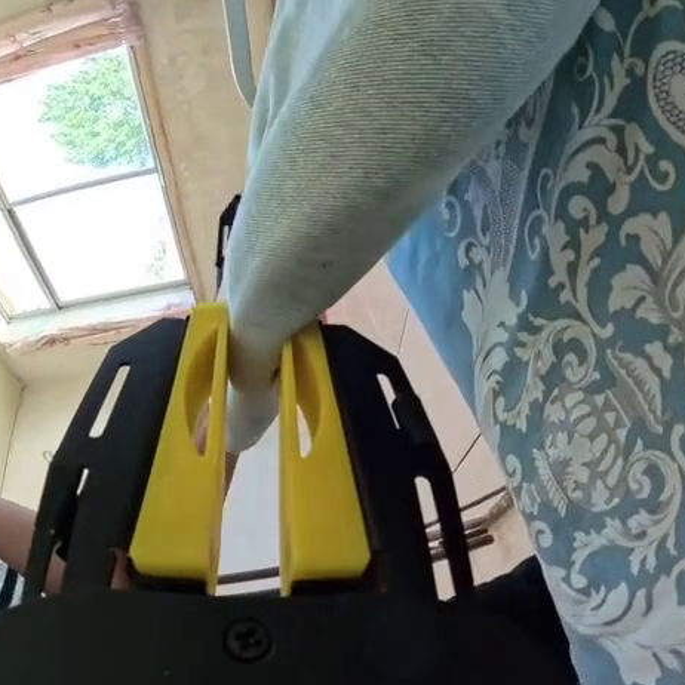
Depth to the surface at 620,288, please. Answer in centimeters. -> 14.1 cm
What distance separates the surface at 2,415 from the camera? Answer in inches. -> 90.7 in
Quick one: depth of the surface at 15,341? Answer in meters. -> 2.357 m
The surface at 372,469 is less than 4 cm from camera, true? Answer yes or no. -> No
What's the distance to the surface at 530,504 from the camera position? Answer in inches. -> 7.9 in
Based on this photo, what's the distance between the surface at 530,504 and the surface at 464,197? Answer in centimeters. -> 16.3 cm
